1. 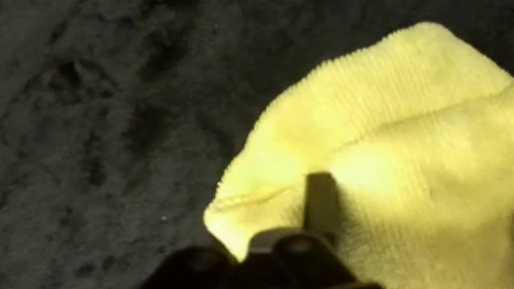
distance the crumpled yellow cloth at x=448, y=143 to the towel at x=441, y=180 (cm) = 0.9
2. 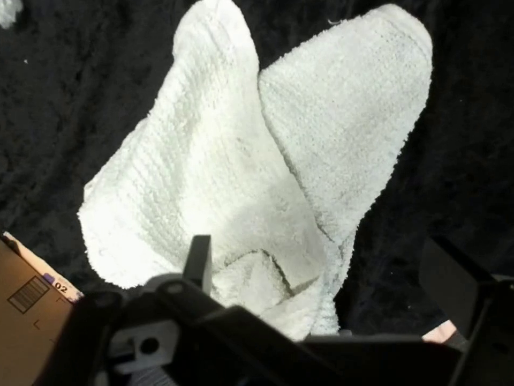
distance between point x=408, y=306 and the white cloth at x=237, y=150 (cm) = 15.8
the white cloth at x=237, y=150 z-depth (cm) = 22.1
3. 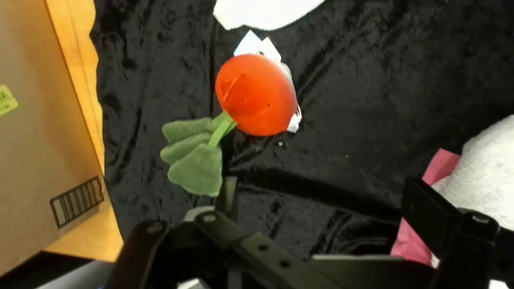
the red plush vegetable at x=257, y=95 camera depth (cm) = 28.0
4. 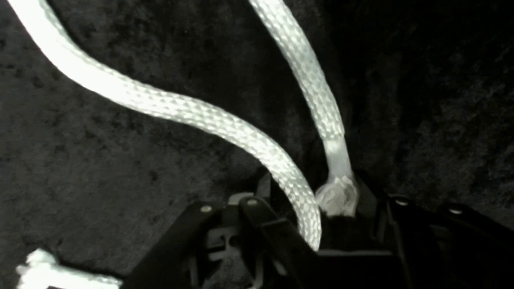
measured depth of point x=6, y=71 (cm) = 14.9
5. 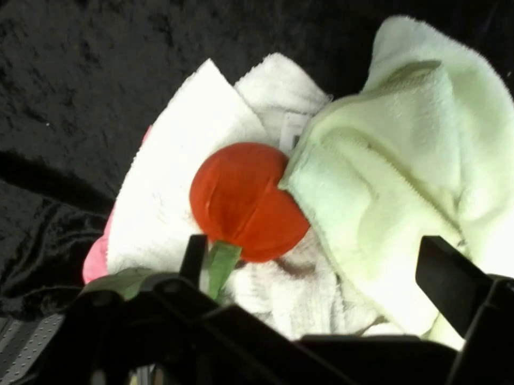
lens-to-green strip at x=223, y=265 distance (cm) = 25.1
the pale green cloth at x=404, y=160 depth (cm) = 25.1
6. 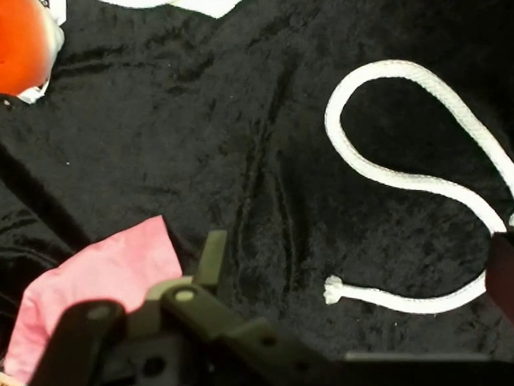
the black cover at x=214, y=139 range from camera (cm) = 43.9
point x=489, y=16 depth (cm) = 38.7
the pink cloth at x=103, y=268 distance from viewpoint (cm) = 45.9
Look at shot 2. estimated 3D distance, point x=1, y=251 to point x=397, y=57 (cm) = 76.8
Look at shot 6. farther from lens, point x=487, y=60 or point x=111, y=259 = point x=111, y=259
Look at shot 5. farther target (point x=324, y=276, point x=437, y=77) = point x=324, y=276
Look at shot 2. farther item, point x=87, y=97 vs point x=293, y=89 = point x=87, y=97
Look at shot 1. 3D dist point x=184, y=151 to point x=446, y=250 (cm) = 9.9
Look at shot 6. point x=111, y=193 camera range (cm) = 46.3
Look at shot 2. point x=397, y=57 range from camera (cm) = 19.7
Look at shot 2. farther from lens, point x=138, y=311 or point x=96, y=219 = point x=96, y=219
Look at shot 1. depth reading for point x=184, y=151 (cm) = 21.3
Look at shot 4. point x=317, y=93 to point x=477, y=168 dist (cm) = 10.6
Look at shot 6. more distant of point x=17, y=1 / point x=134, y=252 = point x=134, y=252
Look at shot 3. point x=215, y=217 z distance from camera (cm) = 11.6
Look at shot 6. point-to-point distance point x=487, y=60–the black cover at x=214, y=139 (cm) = 24.4
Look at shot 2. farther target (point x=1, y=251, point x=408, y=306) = point x=1, y=251
